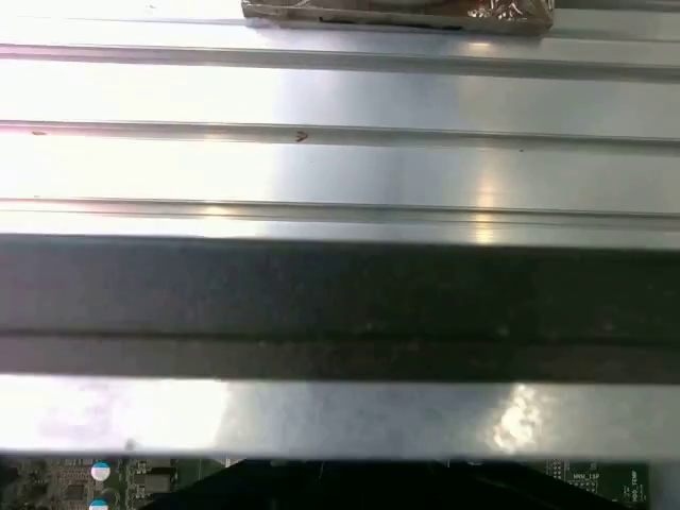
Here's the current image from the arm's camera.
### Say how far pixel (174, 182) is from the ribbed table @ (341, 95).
9.9 cm

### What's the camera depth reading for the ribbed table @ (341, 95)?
22.4 cm

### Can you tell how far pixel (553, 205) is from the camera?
22.4 cm

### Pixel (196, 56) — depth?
22.2 cm

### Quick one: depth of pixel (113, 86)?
21.7 cm

